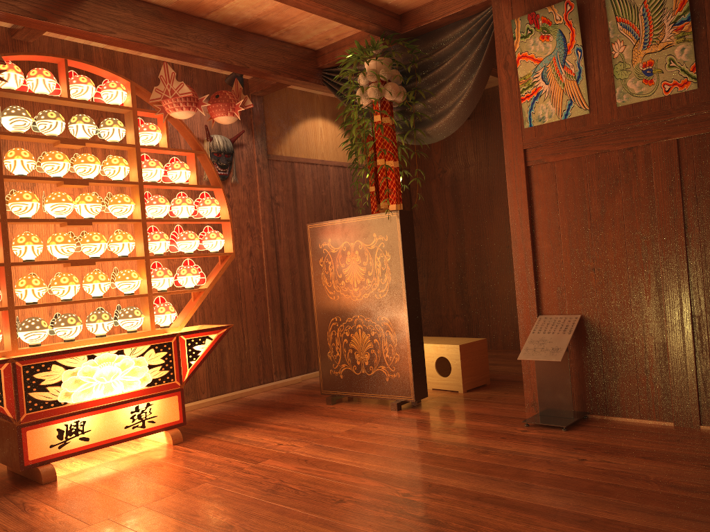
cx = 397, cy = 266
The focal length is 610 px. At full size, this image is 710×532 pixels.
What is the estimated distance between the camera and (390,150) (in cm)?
393

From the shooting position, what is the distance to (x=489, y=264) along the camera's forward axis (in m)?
6.00

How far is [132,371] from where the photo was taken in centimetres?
338

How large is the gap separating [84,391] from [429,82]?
2.70m

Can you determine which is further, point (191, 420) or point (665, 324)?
point (191, 420)

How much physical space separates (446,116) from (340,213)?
2136 millimetres

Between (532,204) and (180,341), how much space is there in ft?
7.21

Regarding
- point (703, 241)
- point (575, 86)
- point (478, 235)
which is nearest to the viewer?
point (703, 241)

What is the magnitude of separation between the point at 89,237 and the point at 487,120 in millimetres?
3828

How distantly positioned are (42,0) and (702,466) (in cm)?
375

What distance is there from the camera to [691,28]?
2855mm

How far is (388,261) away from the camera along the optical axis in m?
3.88

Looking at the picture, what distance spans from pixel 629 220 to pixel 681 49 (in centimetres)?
84

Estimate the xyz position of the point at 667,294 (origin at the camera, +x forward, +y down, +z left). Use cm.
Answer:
(303, 14, -133)

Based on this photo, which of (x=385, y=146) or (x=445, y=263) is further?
(x=445, y=263)

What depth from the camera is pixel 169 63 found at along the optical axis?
450 cm

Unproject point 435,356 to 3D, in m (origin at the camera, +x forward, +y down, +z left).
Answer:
(4.33, 0.64, -0.27)

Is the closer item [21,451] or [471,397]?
[21,451]

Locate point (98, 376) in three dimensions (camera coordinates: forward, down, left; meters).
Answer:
(3.24, 0.58, 1.58)

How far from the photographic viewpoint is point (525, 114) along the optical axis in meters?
3.44

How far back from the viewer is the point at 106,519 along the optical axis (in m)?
2.44

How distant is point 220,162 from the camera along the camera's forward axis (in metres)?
4.70

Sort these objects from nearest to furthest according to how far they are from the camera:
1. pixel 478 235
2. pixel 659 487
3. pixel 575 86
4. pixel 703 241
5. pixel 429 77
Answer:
pixel 659 487 < pixel 703 241 < pixel 575 86 < pixel 429 77 < pixel 478 235
